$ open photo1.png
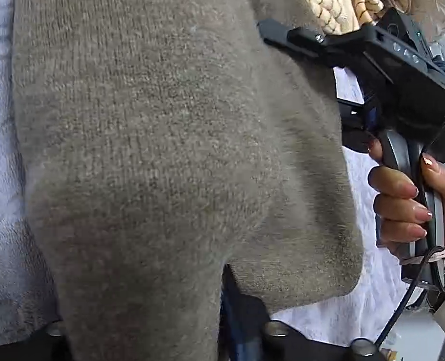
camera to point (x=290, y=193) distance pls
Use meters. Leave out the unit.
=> 0.141
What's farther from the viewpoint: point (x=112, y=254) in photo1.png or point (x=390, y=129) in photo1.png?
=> point (x=390, y=129) in photo1.png
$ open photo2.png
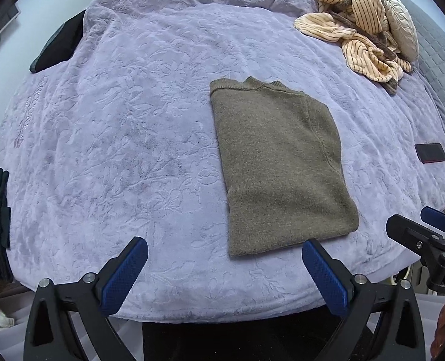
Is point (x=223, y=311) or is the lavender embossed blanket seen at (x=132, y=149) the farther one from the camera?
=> lavender embossed blanket seen at (x=132, y=149)
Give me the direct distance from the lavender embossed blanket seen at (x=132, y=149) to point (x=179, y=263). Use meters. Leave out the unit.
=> 0.181
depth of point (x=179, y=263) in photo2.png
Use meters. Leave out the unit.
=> 0.219
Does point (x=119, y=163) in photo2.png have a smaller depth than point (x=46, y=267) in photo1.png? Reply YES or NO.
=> NO
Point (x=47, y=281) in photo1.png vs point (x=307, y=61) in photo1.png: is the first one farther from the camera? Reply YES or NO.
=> NO
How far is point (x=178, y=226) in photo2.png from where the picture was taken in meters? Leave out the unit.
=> 0.235
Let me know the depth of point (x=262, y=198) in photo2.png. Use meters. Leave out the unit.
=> 0.215
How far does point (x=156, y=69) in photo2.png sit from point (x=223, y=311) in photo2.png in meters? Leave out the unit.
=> 0.427
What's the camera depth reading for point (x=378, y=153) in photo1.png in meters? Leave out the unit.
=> 0.210
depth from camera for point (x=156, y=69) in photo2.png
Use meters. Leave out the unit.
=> 0.301
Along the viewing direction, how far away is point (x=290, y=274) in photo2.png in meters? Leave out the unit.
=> 0.222
